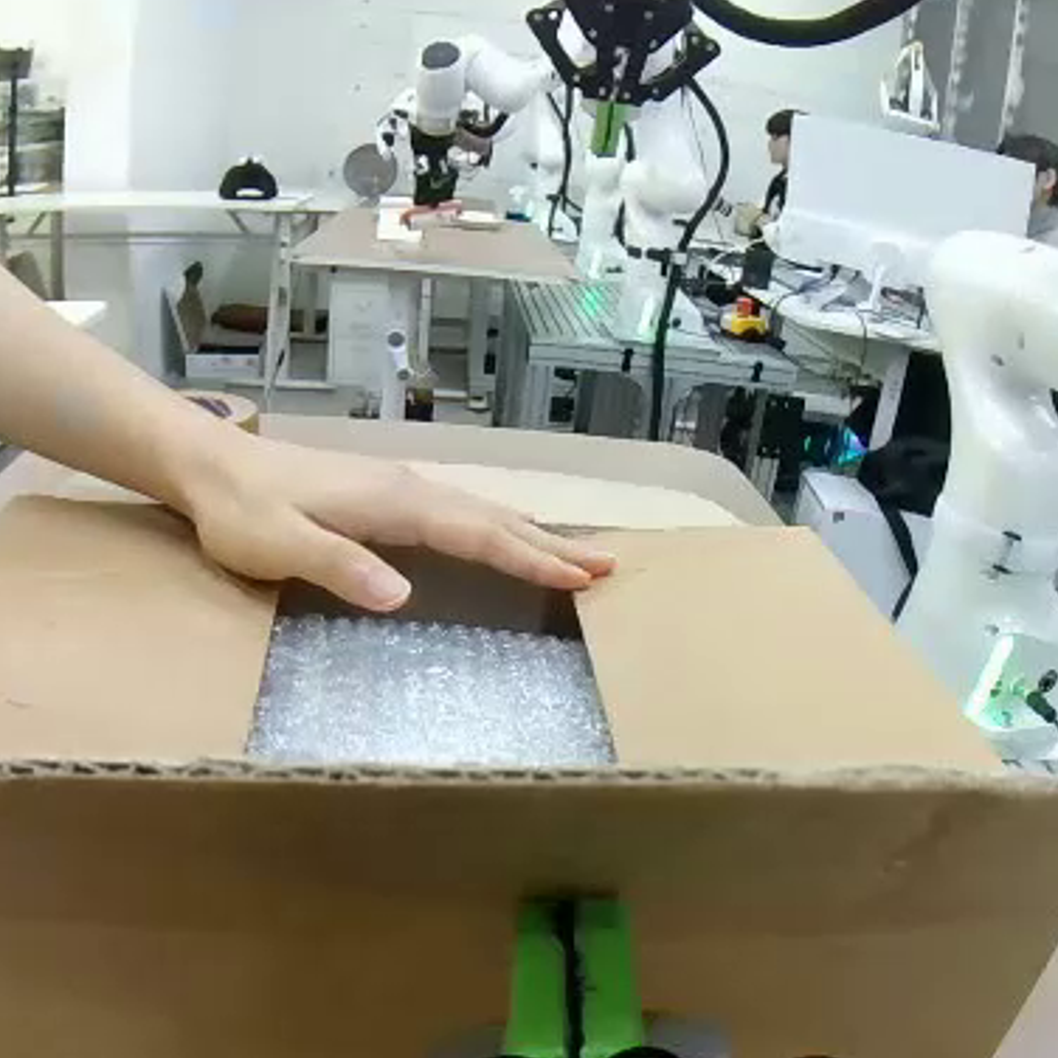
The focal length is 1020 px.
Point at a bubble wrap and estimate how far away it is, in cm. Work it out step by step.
Position in the image: (403, 693)
Edges: (264, 688), (599, 696)
Size in pixels = sqrt((599 - 264)^2 + (696 - 688)^2) = 335 px
Actual size: about 10.6 cm
Distance from the camera = focal length * actual size / size in pixels = 1020 * 10.6 / 335 = 32.3 cm
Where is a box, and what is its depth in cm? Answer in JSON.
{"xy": [60, 924], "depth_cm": 19.5}
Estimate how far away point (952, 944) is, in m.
0.237
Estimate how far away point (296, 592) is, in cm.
36.2
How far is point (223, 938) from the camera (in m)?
0.201
